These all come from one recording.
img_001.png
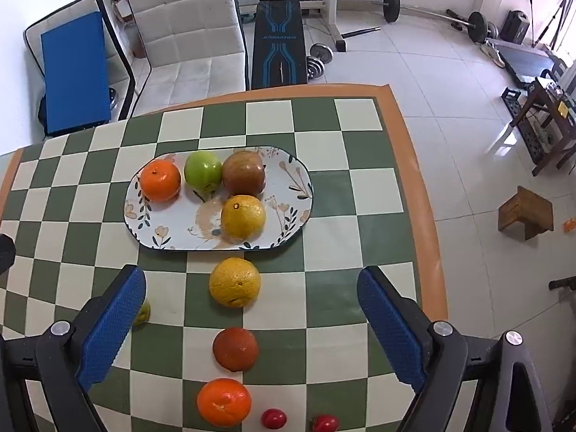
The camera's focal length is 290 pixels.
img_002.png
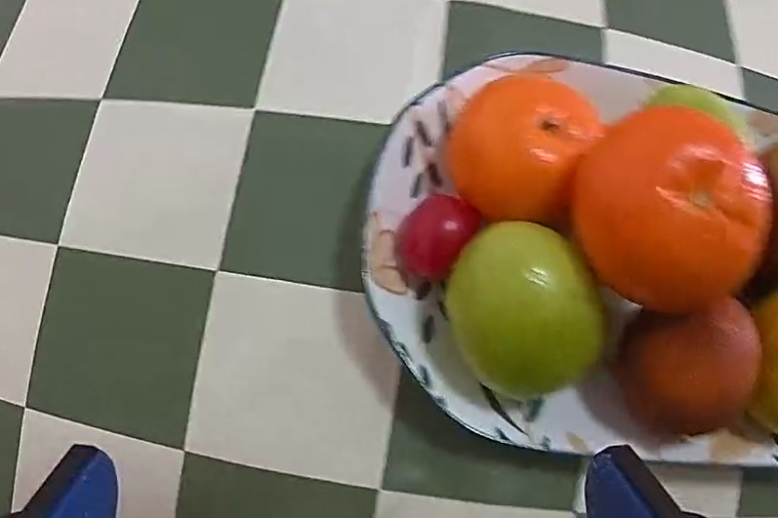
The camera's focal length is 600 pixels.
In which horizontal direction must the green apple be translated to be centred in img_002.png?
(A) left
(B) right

(A)

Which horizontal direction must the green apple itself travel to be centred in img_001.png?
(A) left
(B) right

(B)

